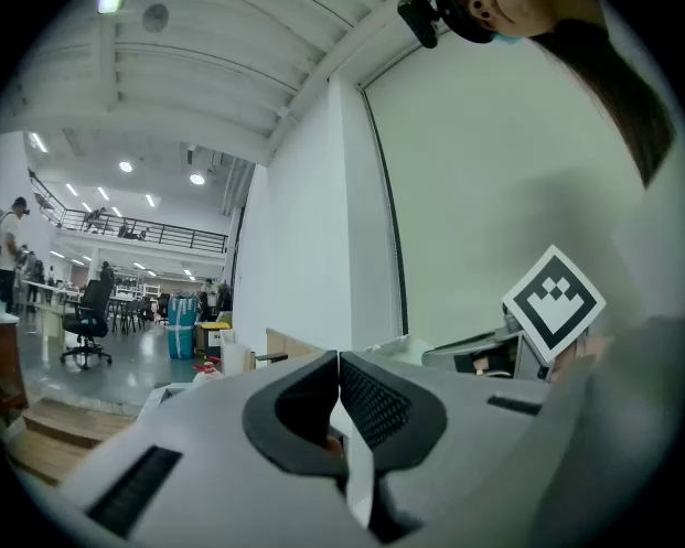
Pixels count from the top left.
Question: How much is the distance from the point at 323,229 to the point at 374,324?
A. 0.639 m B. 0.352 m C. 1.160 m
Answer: B

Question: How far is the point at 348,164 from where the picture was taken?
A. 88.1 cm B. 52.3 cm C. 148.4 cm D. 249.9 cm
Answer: B

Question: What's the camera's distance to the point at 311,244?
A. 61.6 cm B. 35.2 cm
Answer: A

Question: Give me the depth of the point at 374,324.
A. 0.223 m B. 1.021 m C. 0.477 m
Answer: C

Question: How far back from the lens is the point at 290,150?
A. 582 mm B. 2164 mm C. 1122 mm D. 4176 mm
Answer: C

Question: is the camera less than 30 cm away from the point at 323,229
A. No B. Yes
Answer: A

